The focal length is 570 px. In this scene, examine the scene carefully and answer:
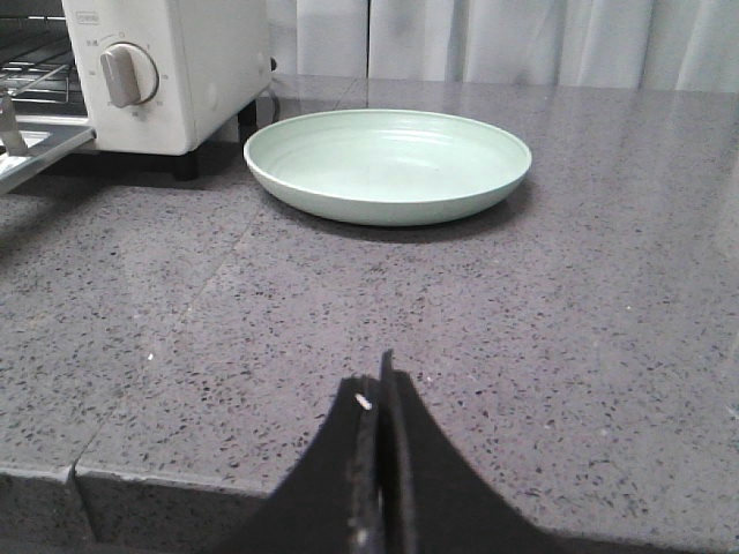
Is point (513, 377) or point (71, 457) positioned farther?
point (513, 377)

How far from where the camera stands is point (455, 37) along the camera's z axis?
698mm

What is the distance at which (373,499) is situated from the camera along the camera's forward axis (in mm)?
93

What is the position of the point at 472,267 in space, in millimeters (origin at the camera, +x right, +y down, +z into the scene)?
(58, 2, 308)

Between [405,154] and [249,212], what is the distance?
148 mm

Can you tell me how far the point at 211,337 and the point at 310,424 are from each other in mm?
69

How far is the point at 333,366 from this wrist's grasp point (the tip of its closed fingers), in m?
0.12

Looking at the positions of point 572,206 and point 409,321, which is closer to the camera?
point 409,321

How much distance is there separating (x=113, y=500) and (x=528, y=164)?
0.977ft

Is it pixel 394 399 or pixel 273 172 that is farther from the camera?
pixel 273 172

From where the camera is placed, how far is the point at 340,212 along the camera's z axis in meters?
0.33

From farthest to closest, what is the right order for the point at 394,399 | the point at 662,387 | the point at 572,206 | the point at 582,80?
1. the point at 582,80
2. the point at 572,206
3. the point at 662,387
4. the point at 394,399

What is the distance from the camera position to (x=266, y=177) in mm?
341

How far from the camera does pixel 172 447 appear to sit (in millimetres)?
197

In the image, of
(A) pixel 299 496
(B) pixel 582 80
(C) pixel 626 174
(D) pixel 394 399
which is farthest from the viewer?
(B) pixel 582 80

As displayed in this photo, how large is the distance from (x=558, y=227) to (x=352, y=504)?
1.021 ft

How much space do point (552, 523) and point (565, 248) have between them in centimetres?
18.7

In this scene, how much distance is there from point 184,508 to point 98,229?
0.682ft

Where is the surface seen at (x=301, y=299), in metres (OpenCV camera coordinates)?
(-0.031, 0.017, 0.278)

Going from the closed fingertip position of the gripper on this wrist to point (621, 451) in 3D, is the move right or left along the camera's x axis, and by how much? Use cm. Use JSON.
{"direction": "right", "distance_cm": 8.6}

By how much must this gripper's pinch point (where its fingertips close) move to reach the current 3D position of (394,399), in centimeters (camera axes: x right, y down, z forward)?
(0.2, -0.8, -1.7)

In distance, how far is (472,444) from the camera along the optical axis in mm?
200

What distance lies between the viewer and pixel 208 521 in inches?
7.46

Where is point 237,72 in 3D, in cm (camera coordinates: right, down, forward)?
(-10.0, -14.9, 44.5)

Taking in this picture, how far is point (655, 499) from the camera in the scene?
182 millimetres

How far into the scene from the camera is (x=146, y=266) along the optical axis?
30.3 centimetres

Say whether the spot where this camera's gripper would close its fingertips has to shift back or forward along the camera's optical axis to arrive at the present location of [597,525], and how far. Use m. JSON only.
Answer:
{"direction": "forward", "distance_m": 0.057}
